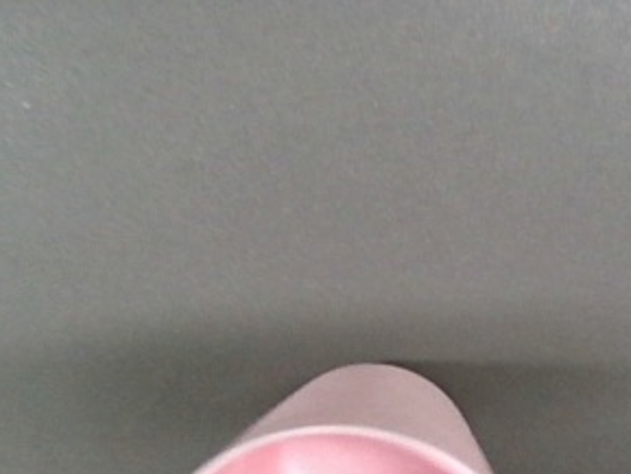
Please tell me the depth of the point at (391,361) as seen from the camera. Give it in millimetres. approximately 233 millimetres
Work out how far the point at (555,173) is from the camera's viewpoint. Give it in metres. approximately 0.218 metres
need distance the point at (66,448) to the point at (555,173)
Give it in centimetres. approximately 16.1 centimetres
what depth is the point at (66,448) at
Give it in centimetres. approximately 25.4 centimetres
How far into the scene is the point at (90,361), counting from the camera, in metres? approximately 0.250 metres
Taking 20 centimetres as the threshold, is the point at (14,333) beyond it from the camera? yes
